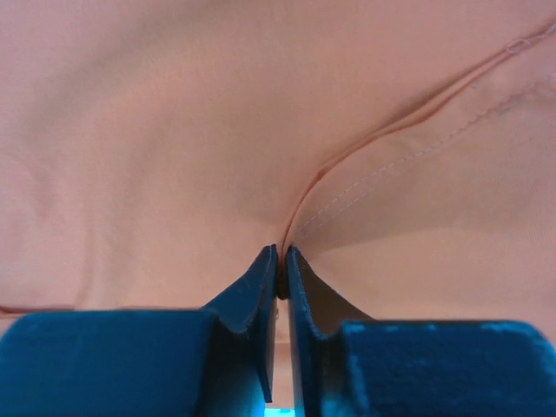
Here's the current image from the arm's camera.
[request] Robot, is the smooth cloth at x=180, y=136 under 4 cm from your finger tips?
(A) Yes (B) No
[reply] B
